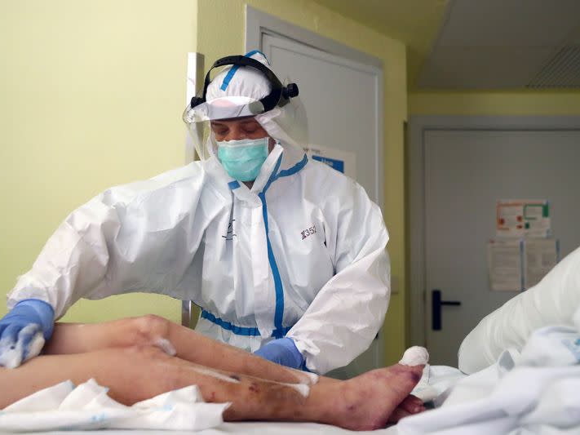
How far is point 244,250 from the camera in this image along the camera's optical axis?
1638 millimetres

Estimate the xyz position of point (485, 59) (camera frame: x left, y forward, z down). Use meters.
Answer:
(-1.12, 3.20, -0.90)

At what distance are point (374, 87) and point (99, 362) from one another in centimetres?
214

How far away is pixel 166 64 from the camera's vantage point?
2.12 metres

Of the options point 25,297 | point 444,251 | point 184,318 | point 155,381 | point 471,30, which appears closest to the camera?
point 155,381

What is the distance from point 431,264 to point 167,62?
2.21 metres

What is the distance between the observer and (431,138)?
12.1 ft

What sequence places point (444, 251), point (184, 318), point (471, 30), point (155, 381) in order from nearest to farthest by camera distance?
1. point (155, 381)
2. point (184, 318)
3. point (471, 30)
4. point (444, 251)

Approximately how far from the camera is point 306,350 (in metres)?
1.43

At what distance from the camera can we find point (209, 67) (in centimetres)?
212

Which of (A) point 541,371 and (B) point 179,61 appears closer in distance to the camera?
(A) point 541,371

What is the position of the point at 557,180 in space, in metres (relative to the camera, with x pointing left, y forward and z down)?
(-1.74, 3.63, -0.24)

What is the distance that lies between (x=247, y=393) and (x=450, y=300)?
280 centimetres

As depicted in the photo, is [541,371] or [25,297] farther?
[25,297]

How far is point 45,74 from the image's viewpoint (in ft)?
7.18

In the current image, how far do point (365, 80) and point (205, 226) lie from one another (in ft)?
4.75

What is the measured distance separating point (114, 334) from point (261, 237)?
0.59 meters

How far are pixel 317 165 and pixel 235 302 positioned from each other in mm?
508

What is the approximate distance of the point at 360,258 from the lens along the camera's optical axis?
1608 millimetres

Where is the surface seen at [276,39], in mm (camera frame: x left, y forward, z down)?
(55, 2373, -752)

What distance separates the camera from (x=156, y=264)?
1.61 meters

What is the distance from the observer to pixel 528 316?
1.05 m
